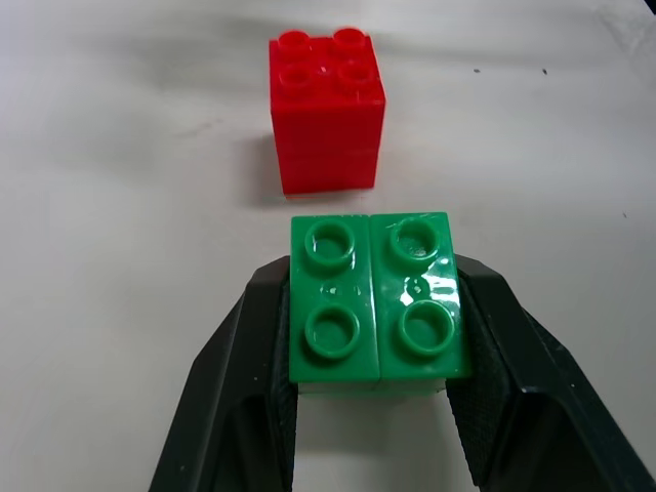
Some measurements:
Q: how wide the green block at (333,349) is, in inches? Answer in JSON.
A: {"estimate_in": 0.6}
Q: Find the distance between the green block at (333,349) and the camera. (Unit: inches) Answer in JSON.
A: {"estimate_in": 2.8}
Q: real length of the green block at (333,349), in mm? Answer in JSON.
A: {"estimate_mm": 34}
